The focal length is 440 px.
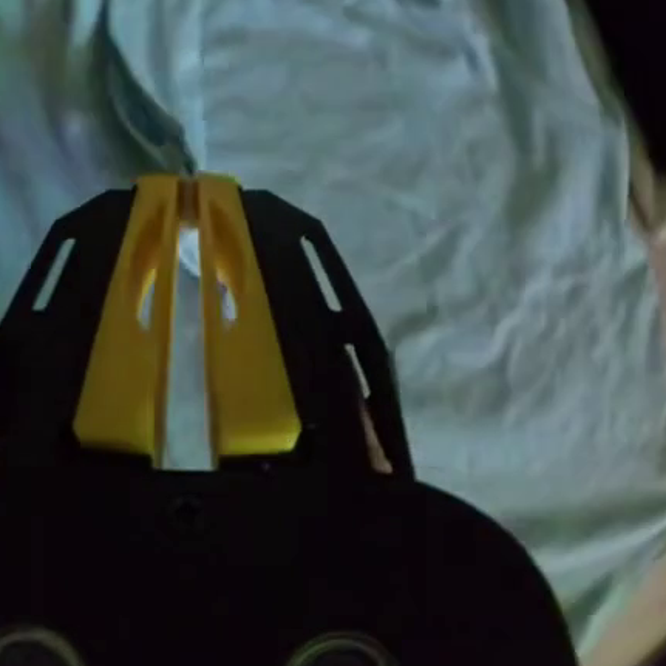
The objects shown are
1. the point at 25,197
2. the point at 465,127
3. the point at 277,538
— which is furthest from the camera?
the point at 465,127

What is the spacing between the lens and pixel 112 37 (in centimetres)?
15.8

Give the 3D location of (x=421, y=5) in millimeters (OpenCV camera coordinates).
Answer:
(61, -168, 196)

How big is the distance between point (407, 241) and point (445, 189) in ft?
0.108

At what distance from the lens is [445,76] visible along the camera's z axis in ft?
0.663

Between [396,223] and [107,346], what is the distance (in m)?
0.157

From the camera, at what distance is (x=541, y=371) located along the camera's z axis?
22.2 cm

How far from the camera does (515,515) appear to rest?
226 mm

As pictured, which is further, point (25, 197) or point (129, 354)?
point (25, 197)

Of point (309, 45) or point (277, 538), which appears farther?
point (309, 45)

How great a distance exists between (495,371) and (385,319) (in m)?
0.063

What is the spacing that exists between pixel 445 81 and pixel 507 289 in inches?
4.26

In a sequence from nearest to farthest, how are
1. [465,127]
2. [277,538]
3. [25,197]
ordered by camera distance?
1. [277,538]
2. [25,197]
3. [465,127]

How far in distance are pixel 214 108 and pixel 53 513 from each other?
0.603 ft

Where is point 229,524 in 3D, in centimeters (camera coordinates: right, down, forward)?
(-1.1, 2.5, 5.4)

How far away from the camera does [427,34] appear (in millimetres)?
199

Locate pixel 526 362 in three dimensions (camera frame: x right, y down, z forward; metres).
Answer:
(0.097, 0.019, 0.220)

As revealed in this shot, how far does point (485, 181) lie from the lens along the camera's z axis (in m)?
0.209

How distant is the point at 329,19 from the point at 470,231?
128 mm

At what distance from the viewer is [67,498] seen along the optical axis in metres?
0.049

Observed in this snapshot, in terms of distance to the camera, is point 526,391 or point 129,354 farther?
point 526,391

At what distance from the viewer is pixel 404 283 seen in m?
0.203

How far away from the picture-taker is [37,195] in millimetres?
163
